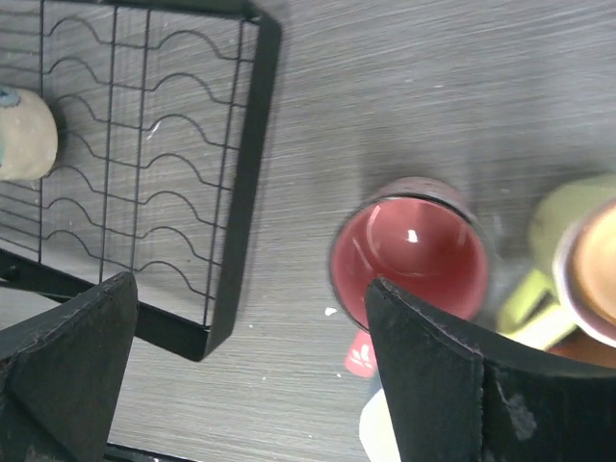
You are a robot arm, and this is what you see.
Which direction, left or right, do you sweep the mug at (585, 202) to get it closer to the gripper, as the camera sees it?
1: right
2: left
2: left
If you ran np.flipud on the photo, which side would the mug appear on, right or left?
1: left
2: right
2: right
